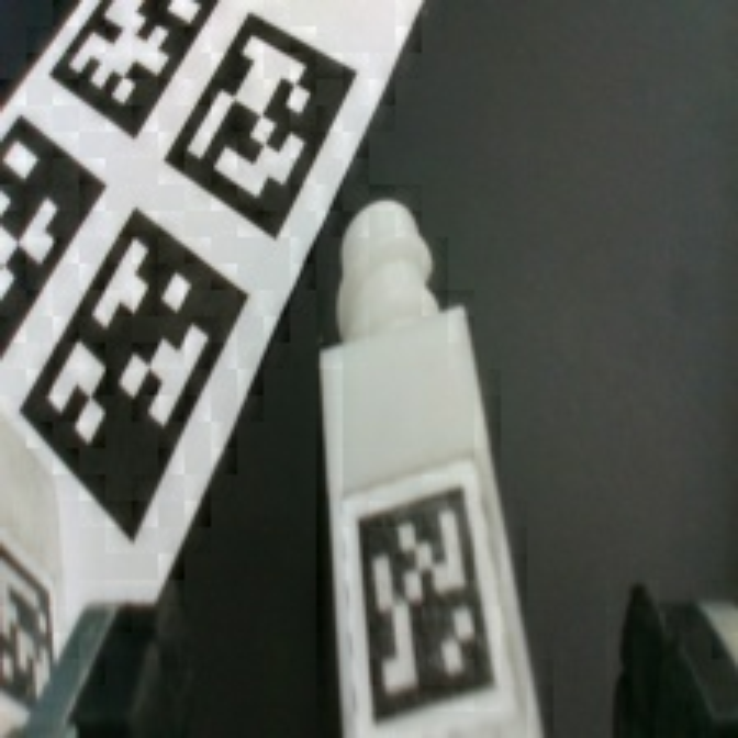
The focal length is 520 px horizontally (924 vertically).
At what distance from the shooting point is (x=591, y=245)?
144 millimetres

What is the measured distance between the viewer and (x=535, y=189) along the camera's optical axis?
0.500 feet

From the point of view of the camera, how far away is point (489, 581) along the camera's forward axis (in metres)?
0.087

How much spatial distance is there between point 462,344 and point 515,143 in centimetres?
7.2

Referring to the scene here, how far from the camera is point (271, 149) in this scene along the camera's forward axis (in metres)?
0.170

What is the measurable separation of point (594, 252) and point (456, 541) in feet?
0.256

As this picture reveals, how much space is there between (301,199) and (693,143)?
0.116 metres

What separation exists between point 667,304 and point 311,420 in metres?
0.094

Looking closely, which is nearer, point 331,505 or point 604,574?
point 331,505

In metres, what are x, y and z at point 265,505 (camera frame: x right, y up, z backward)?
(-0.027, -0.020, -0.130)

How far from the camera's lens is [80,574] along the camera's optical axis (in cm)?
12.9

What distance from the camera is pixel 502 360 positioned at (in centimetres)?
13.5

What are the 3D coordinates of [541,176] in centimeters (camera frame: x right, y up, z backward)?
(4.9, 3.1, -15.3)

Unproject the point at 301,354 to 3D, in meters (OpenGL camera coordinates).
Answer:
(-0.020, 0.001, -0.143)

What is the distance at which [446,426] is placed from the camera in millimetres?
97

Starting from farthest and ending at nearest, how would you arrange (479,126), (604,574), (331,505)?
(479,126) > (604,574) > (331,505)

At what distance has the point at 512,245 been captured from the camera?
0.481 ft

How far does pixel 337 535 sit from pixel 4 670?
2.65 inches

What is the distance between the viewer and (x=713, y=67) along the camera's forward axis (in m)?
0.160

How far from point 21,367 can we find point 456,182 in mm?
132

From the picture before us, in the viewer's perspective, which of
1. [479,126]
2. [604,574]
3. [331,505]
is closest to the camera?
[331,505]

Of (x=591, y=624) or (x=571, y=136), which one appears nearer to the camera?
(x=591, y=624)

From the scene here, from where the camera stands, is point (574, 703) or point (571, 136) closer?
point (574, 703)
